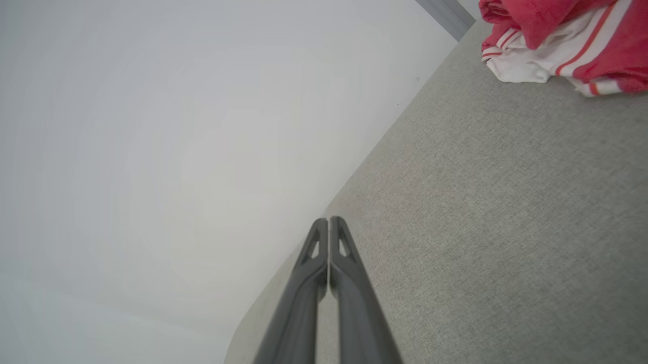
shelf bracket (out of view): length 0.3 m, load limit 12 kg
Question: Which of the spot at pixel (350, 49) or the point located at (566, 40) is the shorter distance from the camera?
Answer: point located at (566, 40)

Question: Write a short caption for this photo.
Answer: Gripper over a speckled grey surface

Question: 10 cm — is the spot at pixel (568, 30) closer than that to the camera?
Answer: no

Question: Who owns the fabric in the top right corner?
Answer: Can't tell from the photo

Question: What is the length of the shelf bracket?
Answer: The shelf bracket is 0.3 m long.

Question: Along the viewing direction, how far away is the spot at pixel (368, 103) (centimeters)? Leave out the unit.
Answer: 56.9

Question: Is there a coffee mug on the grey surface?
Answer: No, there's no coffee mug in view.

